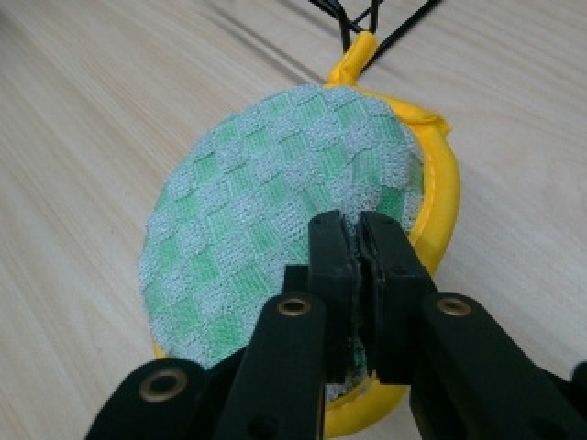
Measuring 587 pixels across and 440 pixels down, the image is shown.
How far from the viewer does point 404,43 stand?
0.21m

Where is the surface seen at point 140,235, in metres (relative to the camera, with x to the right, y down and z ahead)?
(-0.076, 0.008, 0.202)

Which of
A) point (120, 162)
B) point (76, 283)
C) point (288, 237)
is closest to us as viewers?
point (288, 237)

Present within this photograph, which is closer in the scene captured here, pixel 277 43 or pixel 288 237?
pixel 288 237

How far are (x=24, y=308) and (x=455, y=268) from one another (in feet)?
0.67

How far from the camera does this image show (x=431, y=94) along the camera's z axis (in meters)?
0.19

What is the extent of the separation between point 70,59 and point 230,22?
0.11 metres

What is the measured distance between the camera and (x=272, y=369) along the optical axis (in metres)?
0.06

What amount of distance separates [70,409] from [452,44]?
25.1 centimetres

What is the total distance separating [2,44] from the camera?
0.943 feet

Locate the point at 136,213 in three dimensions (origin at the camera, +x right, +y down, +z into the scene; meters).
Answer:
(-0.080, -0.003, 0.208)

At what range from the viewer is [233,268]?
0.356 feet

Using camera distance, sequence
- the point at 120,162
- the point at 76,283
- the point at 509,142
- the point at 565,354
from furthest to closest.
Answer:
the point at 120,162 > the point at 76,283 > the point at 509,142 > the point at 565,354

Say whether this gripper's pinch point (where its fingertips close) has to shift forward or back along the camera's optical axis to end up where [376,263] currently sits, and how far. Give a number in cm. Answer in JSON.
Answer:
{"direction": "back", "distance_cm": 3.1}

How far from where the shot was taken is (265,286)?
0.326ft

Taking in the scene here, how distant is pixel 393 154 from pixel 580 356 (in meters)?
0.11

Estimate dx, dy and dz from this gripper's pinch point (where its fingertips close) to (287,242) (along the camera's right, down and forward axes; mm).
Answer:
(-16, 0, -6)

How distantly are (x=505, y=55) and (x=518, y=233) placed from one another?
3.74 inches

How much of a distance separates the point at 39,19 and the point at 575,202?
35.0cm

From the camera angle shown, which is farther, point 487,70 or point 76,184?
point 76,184

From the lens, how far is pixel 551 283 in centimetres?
15.1

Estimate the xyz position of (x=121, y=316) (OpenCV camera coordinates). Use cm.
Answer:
(-7.9, 4.4, 18.8)

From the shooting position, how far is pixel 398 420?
13.9 centimetres

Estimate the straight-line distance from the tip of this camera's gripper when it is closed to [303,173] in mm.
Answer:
24

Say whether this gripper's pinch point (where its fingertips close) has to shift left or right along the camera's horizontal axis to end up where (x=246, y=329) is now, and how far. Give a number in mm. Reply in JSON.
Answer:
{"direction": "left", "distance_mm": 26}

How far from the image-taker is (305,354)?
5.9 cm

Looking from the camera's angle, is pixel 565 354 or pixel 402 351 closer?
pixel 402 351
